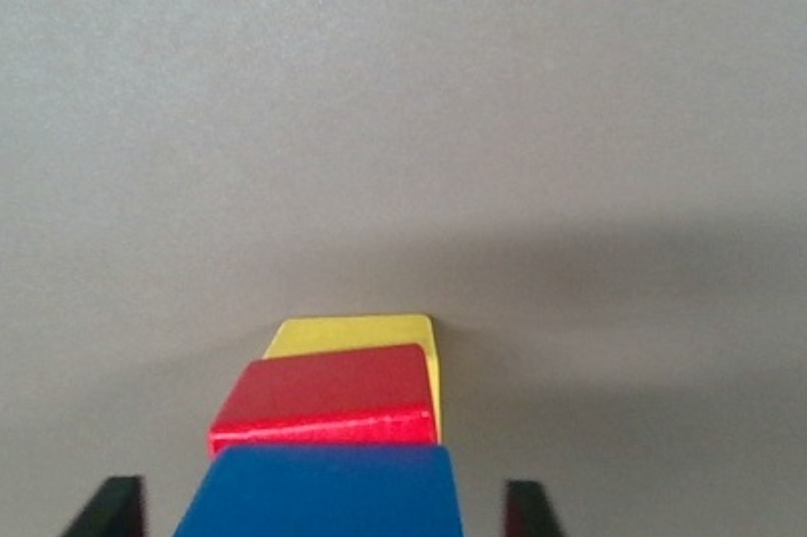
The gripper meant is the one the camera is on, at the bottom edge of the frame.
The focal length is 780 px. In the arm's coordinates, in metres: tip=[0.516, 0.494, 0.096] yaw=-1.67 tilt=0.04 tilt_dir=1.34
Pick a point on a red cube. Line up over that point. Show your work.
Red cube: pixel (348, 398)
Where the gripper would land: (331, 513)
Gap right in the picture ~ 0.002 m
Gap up in the picture ~ 0.020 m
Picture right, in the arm's axes = (cos(yaw), sin(yaw)) = (cos(-1.67), sin(-1.67)) = (-0.099, -0.995)
Picture up, in the arm's axes = (-sin(yaw), cos(yaw)) = (0.995, -0.099)
Move = gap right * picture right + gap up * picture up = 0.002 * (-0.099, -0.995) + 0.020 * (0.995, -0.099) = (0.020, -0.004) m
New position = tip + move = (0.516, 0.494) + (0.020, -0.004) = (0.536, 0.490) m
Distance to move = sqrt(0.020**2 + (-0.004)**2) = 0.02040 m
Lined up before moving (within 0.02 m)? 0.02040 >= 0.02, so no
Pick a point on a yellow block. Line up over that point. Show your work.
Yellow block: pixel (312, 334)
Where the gripper would land: (331, 513)
Gap right in the picture ~ -0.014 m
Gap up in the picture ~ 0.019 m
Picture right, in the arm's axes = (cos(yaw), sin(yaw)) = (cos(-1.67), sin(-1.67)) = (-0.099, -0.995)
Picture up, in the arm's axes = (-sin(yaw), cos(yaw)) = (0.995, -0.099)
Move = gap right * picture right + gap up * picture up = -0.014 * (-0.099, -0.995) + 0.019 * (0.995, -0.099) = (0.020, 0.012) m
New position = tip + move = (0.516, 0.494) + (0.020, 0.012) = (0.536, 0.506) m
Distance to move = sqrt(0.020**2 + 0.012**2) = 0.023 m
Lined up before moving (within 0.02 m)? 0.023 >= 0.02, so no
